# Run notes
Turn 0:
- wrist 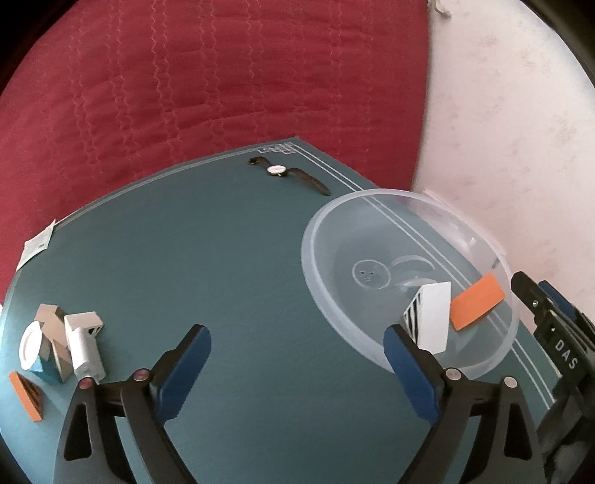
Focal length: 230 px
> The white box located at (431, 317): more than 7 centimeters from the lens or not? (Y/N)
Y
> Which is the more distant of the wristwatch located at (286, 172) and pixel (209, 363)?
The wristwatch located at (286, 172), it's more distant.
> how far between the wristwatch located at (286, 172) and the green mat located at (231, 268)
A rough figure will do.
The distance is about 20 centimeters.
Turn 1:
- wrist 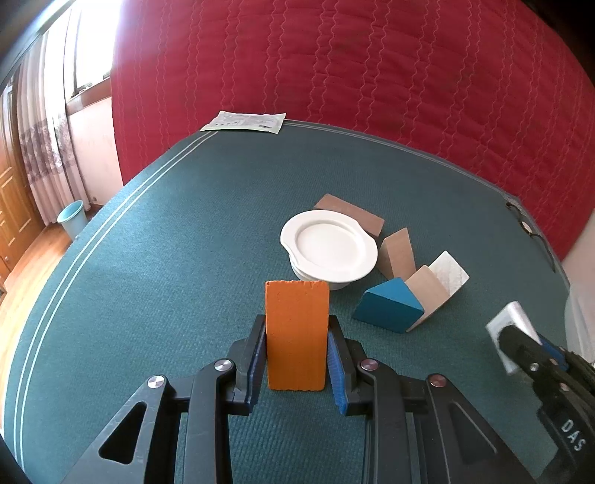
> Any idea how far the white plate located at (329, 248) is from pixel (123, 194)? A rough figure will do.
roughly 24 centimeters
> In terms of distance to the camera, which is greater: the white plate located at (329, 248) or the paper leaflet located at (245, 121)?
The paper leaflet sits farther back.
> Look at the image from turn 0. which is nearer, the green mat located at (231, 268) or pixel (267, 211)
The green mat located at (231, 268) is closest.
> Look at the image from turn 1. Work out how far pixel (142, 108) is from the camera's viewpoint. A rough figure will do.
41 centimeters.
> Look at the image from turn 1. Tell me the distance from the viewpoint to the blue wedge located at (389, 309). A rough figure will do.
About 12 centimeters from the camera.
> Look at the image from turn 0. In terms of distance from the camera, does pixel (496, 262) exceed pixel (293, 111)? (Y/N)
N
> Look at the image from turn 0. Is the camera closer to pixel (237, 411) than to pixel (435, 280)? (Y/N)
Y
